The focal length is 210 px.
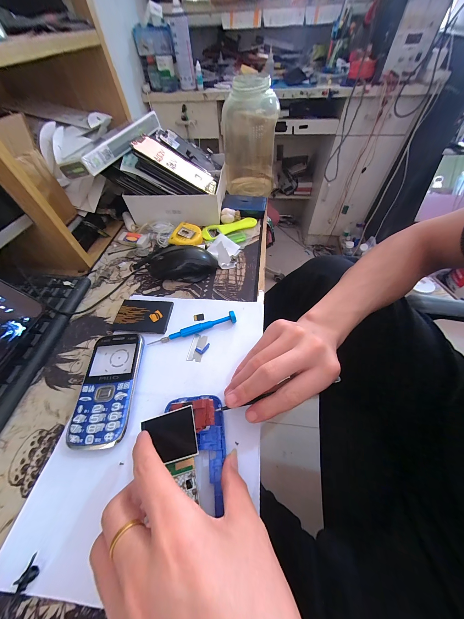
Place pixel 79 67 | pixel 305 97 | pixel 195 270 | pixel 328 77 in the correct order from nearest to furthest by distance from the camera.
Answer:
1. pixel 195 270
2. pixel 79 67
3. pixel 328 77
4. pixel 305 97

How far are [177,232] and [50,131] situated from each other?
24.4 centimetres

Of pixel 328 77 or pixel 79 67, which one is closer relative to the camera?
pixel 79 67

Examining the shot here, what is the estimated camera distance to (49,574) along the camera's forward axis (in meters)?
0.162

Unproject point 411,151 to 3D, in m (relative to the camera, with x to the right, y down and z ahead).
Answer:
(0.981, -0.865, 1.131)

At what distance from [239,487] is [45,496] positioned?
0.181 m

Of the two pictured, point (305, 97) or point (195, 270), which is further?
point (305, 97)

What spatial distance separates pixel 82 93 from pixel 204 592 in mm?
700

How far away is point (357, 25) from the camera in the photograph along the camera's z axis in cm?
67.7

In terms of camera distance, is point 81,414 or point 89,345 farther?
point 89,345

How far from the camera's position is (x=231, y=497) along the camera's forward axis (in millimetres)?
156

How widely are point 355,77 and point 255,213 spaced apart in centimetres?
106.1

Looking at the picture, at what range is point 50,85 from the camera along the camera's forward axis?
0.395m

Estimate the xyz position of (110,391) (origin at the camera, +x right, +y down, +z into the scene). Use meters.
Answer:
(-0.135, 0.091, 0.230)

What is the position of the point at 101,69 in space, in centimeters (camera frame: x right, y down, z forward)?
(-23.6, -43.3, 37.3)

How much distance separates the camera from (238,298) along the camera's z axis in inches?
12.60

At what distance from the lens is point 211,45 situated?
77.3 cm

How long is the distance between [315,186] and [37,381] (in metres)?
1.866

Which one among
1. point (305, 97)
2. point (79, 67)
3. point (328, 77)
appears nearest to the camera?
point (79, 67)

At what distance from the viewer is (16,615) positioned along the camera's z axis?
15.3cm

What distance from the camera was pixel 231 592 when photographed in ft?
0.330

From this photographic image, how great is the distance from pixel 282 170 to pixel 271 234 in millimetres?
802

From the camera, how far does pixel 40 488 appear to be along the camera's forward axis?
0.194 meters
